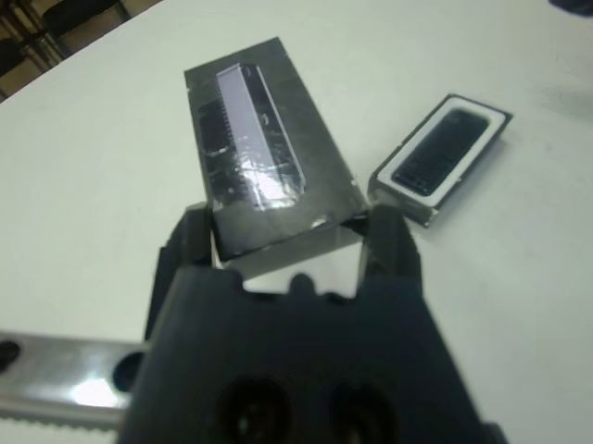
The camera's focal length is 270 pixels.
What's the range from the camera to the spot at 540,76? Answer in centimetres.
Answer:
22.7cm
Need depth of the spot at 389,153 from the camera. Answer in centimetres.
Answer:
22.2cm
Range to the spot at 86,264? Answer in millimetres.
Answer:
234mm
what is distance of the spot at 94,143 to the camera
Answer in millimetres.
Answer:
315mm
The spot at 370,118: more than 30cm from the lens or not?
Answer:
nope
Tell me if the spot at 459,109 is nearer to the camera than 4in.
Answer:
nope
